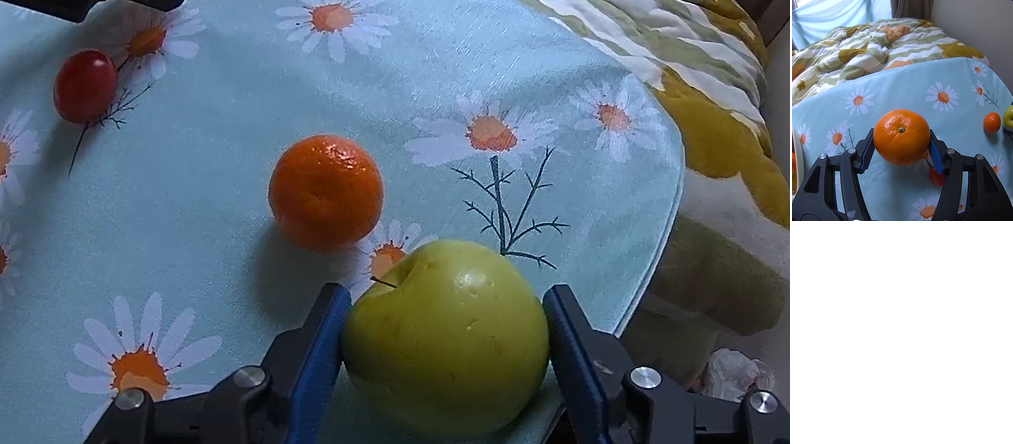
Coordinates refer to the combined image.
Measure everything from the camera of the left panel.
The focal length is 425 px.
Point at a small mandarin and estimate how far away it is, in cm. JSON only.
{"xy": [324, 192], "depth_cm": 12.1}
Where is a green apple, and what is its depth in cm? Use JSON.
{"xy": [445, 338], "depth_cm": 8.9}
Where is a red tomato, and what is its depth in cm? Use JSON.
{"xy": [85, 84], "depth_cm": 12.2}
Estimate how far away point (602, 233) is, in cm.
16.7
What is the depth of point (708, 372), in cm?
46.0
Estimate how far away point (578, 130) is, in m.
0.199
